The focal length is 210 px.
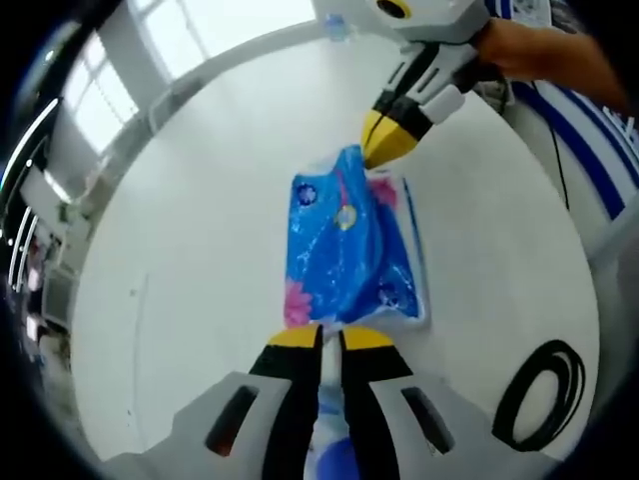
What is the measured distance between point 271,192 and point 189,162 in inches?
10.33

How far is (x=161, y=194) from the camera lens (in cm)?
31.5

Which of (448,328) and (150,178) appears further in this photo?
(150,178)

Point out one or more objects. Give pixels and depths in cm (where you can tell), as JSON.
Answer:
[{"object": "blue plastic packet", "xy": [344, 250], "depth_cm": 14.4}, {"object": "white table", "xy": [180, 250], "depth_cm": 22.1}, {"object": "coiled black cable", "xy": [544, 385]}]

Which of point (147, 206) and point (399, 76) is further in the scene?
point (147, 206)

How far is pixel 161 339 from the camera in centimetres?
16.3

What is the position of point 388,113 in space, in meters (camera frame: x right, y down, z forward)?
(0.045, -0.090, 0.134)

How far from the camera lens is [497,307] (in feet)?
0.390

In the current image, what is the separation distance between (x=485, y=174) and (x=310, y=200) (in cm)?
19.3

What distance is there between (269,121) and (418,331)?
0.381 m

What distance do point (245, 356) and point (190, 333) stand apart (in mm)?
72

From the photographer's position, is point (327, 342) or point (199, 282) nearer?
point (327, 342)

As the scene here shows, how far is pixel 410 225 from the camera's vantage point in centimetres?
16.9

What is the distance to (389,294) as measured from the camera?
0.425ft

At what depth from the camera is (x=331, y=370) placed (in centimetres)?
12.8

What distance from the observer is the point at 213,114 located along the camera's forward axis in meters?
0.476

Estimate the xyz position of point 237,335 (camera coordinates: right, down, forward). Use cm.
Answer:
(-7.8, 8.5, 15.4)

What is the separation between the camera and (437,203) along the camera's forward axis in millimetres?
177
